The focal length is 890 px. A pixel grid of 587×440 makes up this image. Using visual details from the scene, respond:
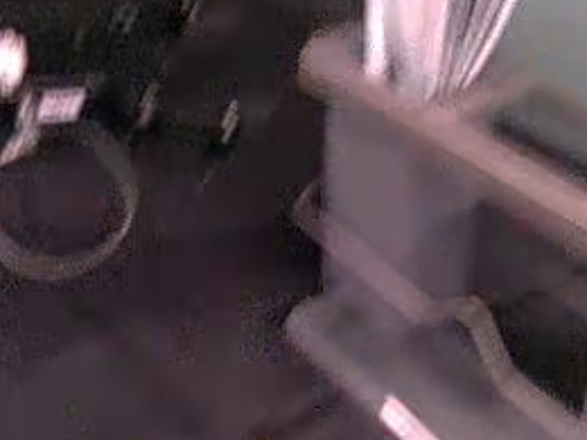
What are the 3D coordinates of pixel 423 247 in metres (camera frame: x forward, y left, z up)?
(0.381, -0.054, -0.011)

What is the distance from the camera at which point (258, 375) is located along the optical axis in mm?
445

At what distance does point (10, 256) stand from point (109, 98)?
130 millimetres

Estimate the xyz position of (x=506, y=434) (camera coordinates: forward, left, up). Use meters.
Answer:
(0.400, -0.093, -0.094)

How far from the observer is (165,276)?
50.6 centimetres

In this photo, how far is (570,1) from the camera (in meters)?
0.96

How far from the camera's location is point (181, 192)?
0.57 metres

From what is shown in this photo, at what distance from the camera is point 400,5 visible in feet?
1.16

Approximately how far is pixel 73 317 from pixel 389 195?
20.0 centimetres

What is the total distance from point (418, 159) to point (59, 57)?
207 mm

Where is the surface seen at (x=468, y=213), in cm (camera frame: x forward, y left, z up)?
(39.0, -7.5, 0.3)

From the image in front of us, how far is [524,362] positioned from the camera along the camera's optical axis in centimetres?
45.2

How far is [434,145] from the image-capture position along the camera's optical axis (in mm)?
321

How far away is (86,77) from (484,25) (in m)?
0.21

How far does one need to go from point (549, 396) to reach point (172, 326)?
0.629 ft

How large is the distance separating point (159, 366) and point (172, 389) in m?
0.02

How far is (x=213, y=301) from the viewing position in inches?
19.22

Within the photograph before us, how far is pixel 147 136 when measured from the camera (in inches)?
18.11
